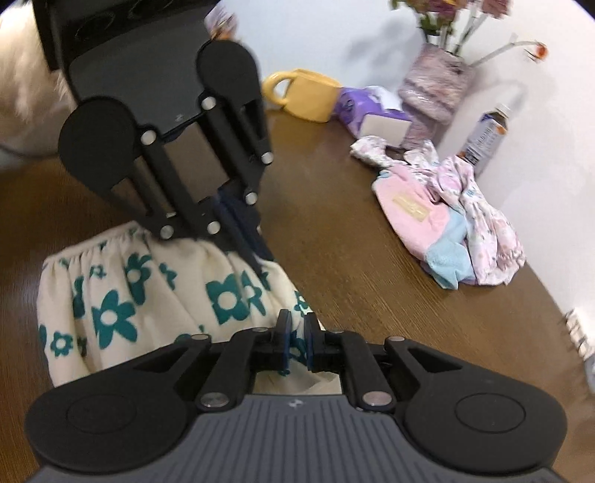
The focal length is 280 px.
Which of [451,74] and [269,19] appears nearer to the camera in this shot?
[451,74]

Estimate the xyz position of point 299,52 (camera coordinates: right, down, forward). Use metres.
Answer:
(0.010, -0.763, 0.866)

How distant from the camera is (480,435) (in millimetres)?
37

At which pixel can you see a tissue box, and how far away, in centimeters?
(372,115), 41.9 centimeters

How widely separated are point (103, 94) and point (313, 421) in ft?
0.50

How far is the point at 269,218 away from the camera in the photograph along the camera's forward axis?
243 mm

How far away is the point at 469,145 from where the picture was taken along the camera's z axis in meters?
0.44

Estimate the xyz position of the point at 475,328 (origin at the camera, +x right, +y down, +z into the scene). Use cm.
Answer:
(18.4, 8.0, 23.6)

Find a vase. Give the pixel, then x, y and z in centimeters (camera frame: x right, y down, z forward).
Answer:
(435, 89), at (26.9, -31.4, 42.4)

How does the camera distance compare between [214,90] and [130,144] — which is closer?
[130,144]

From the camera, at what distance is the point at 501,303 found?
28.4 cm

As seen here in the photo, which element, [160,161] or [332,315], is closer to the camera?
[160,161]

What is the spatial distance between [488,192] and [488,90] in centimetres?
22.8

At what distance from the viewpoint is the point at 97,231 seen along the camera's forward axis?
6.72 inches

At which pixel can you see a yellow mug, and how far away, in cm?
(309, 95), 42.0 cm

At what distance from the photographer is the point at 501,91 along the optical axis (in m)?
0.39

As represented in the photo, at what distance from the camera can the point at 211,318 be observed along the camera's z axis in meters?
0.13

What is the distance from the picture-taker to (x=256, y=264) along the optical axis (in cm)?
17.1

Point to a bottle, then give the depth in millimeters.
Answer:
[483, 138], 406 millimeters

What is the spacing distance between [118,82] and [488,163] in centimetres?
62.5

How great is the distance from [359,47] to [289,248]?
771 millimetres
